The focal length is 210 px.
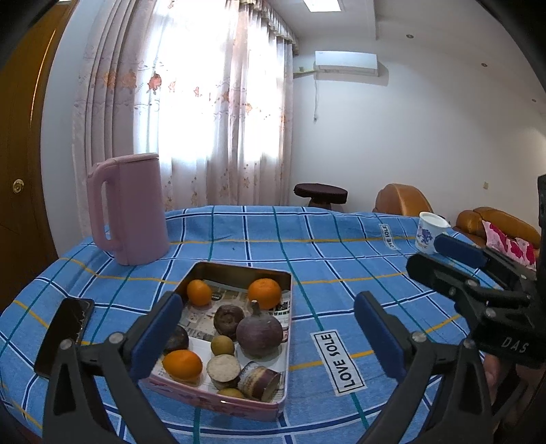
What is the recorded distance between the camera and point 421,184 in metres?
2.037

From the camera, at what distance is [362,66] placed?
1.705 meters

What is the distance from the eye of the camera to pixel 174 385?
0.126 m

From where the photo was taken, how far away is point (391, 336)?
6.7 cm

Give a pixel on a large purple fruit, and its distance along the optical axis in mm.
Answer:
(259, 330), 195 mm

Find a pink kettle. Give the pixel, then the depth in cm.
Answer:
(127, 208), 32.3 cm

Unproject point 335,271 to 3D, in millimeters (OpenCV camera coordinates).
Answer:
(133, 73, 382)

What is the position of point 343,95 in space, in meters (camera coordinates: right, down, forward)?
(0.969, -1.739, 2.082)

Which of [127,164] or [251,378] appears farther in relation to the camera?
[127,164]

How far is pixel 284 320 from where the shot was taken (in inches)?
10.19

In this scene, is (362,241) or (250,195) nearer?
(362,241)

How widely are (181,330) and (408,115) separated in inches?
114.56

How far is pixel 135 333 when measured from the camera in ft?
0.219

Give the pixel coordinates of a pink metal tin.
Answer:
(285, 345)

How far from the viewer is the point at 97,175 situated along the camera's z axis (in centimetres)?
24.6

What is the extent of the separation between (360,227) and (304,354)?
40.1cm

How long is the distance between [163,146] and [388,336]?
3.988 feet

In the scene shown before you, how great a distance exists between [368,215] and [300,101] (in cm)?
244.5

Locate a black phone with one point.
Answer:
(65, 335)

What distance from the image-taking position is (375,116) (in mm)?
2023

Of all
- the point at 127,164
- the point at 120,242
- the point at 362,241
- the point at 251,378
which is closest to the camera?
the point at 251,378
